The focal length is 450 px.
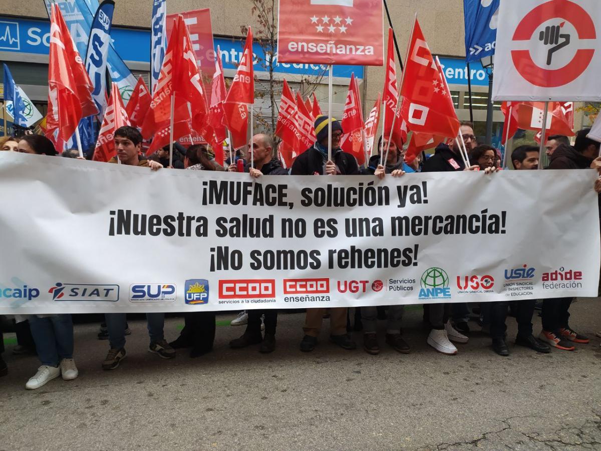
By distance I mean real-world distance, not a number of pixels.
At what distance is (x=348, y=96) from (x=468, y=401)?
15.5ft

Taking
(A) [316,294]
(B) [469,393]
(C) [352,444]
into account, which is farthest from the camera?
(A) [316,294]

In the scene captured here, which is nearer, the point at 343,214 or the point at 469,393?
the point at 469,393

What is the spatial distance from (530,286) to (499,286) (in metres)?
0.29

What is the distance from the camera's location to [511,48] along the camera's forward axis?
4.12 meters

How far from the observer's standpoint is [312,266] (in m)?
3.95

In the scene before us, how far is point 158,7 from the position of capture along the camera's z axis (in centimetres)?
624

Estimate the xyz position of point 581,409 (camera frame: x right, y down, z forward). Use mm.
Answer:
(1930, 1262, 3107)

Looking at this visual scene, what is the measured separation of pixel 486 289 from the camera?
13.3 feet

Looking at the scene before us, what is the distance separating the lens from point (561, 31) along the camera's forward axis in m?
4.09

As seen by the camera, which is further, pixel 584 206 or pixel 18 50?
pixel 18 50

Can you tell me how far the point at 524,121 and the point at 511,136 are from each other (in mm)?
280

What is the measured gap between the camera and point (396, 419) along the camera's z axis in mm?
2955

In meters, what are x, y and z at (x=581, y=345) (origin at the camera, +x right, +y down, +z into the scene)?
(2.77, 1.18, 4.45)

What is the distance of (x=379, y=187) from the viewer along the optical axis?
4.08 m

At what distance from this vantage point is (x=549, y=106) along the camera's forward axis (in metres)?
5.67

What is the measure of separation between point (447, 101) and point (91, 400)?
3723 millimetres

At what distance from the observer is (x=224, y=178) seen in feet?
12.7

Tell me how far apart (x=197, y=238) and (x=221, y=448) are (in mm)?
1707

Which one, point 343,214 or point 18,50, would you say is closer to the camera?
point 343,214

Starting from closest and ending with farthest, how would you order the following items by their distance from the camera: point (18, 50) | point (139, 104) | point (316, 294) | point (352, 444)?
1. point (352, 444)
2. point (316, 294)
3. point (139, 104)
4. point (18, 50)

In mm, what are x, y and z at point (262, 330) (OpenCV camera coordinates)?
(-421, 1167, 5027)

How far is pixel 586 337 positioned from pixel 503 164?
235cm
